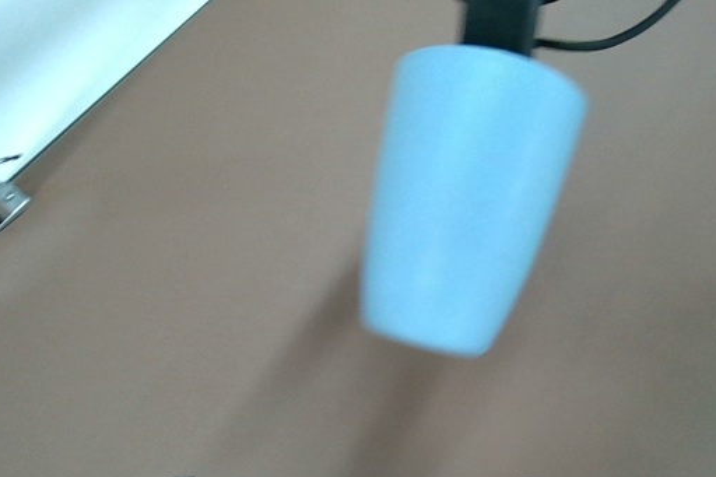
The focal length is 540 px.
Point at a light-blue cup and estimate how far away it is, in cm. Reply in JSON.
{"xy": [481, 127], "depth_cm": 24.9}
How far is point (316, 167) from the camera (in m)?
0.685
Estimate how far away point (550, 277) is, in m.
0.667
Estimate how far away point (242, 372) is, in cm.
61.5
